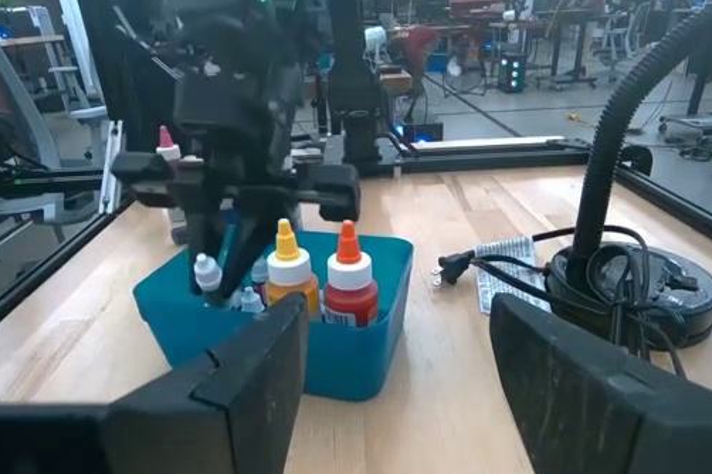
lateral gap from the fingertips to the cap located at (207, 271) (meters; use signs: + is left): 0.11
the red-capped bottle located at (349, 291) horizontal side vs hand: left
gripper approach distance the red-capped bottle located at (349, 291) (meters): 0.15
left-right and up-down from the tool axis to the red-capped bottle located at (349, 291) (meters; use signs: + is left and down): 0.02, 0.06
